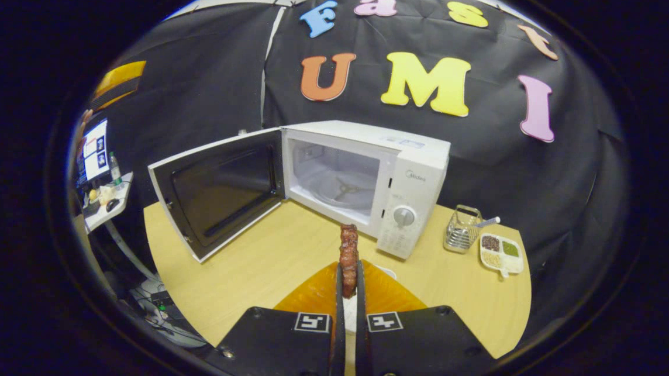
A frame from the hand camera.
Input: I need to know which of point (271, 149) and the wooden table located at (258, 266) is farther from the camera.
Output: It would be point (271, 149).
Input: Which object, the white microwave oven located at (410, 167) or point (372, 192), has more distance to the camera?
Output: Point (372, 192) is further away.
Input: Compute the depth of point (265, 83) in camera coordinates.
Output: Roughly 36.3 in.
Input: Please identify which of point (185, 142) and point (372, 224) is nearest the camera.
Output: The closer one is point (372, 224).
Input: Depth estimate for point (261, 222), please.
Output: The camera is 19.6 in from point (261, 222).
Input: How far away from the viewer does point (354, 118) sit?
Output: The depth is 30.3 in.
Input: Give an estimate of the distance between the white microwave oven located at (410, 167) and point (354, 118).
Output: Looks like 22.5 in.
